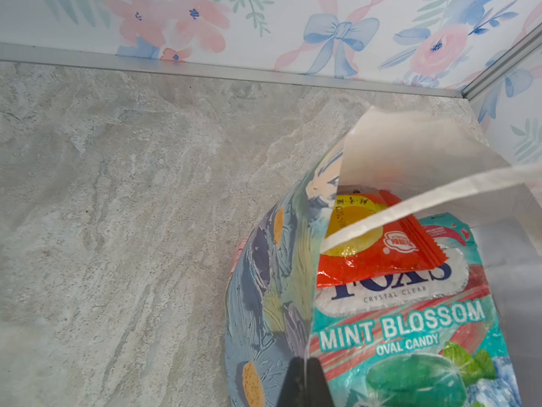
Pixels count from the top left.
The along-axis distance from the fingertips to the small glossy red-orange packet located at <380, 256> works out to 7.3 centimeters.
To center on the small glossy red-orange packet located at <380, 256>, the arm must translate right.
